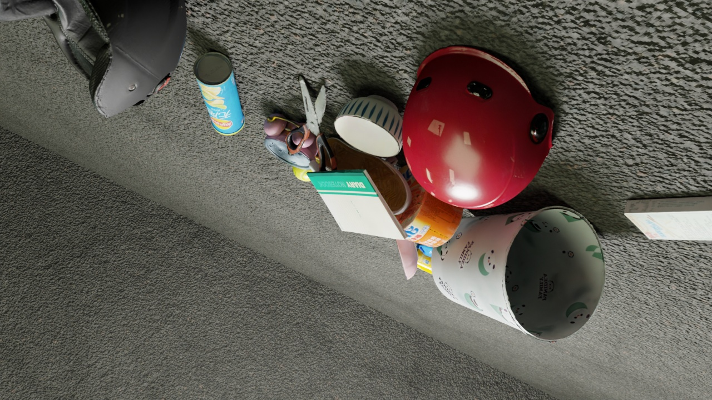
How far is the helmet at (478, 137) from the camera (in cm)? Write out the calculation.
Edge pixels: (475, 48), (475, 209)
Real size parallel to the image plane: about 22.2 cm
Apparent size = 209 - 48 = 161 px
Focal length: about 510 px
Depth = focal length * real size / apparent size = 510 * 22.2 / 161 = 70.3 cm
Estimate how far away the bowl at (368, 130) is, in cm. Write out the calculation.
Edge pixels: (334, 126), (402, 126)
Real size parallel to the image plane: about 11.1 cm
Apparent size = 402 - 334 = 68 px
Depth = focal length * real size / apparent size = 510 * 11.1 / 68 = 83.2 cm
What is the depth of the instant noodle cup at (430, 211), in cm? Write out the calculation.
Edge pixels: (400, 170), (462, 218)
Real size parallel to the image plane: about 15.1 cm
Apparent size = sqrt((462 - 400)^2 + (218 - 170)^2) = 78 px
Depth = focal length * real size / apparent size = 510 * 15.1 / 78 = 98.7 cm
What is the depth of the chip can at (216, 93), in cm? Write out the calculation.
Edge pixels: (207, 52), (235, 134)
Real size parallel to the image plane: about 17.1 cm
Apparent size = sqrt((235 - 207)^2 + (134 - 52)^2) = 87 px
Depth = focal length * real size / apparent size = 510 * 17.1 / 87 = 100.2 cm
